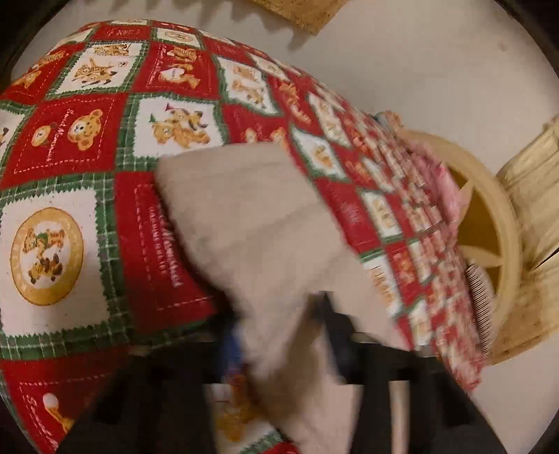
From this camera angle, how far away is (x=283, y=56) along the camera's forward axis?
102.0 centimetres

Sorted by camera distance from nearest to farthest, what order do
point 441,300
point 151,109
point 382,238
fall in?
point 151,109, point 382,238, point 441,300

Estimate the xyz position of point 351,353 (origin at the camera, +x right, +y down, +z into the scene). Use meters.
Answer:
(0.028, 0.046, 0.073)

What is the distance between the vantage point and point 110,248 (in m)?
0.088

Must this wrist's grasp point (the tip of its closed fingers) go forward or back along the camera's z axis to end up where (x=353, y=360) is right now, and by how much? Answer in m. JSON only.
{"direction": "back", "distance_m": 0.060}

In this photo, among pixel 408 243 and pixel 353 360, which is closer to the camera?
pixel 353 360

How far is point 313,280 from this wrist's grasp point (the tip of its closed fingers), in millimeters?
27

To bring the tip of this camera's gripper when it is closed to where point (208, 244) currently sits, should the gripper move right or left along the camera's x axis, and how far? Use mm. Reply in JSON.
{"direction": "left", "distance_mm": 39}

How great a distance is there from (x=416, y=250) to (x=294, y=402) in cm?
38.7

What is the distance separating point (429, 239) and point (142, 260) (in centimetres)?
62.4

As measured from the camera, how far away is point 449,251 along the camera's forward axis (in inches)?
26.66

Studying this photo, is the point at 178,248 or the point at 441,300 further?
the point at 441,300

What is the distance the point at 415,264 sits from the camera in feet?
1.107

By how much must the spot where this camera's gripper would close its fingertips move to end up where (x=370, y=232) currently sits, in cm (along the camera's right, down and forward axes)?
(11.7, -4.4, 13.4)

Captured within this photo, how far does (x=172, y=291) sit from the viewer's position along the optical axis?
0.102 meters

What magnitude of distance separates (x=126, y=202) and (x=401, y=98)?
193.2cm

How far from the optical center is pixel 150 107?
0.453 feet

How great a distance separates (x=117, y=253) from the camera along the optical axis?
0.293 ft

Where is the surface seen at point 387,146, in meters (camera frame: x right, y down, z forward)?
(0.402, -0.345, 0.679)

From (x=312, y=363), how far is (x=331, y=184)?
20.4cm

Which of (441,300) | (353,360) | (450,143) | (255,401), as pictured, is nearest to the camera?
(353,360)

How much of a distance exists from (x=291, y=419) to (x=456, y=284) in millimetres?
822

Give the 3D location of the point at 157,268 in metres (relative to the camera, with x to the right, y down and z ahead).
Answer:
(-0.067, 0.016, 0.102)

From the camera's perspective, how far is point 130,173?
0.110 m

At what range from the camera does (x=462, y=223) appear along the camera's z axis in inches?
41.39

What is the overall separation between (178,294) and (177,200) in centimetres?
5.3

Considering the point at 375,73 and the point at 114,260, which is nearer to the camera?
the point at 114,260
